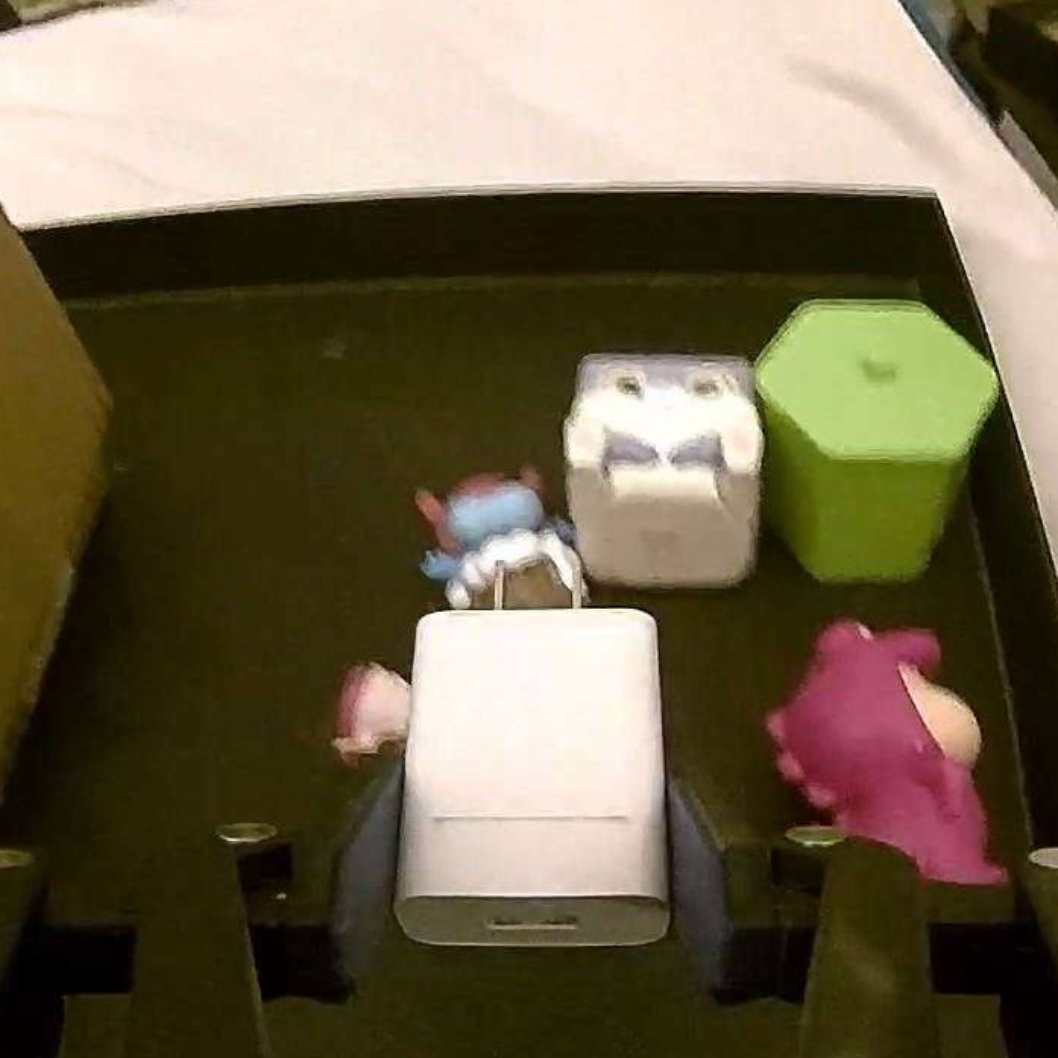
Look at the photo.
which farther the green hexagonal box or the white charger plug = green hexagonal box
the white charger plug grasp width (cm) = 3.0
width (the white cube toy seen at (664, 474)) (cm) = 4.4
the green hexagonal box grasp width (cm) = 4.9
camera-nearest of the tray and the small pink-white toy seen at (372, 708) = small pink-white toy
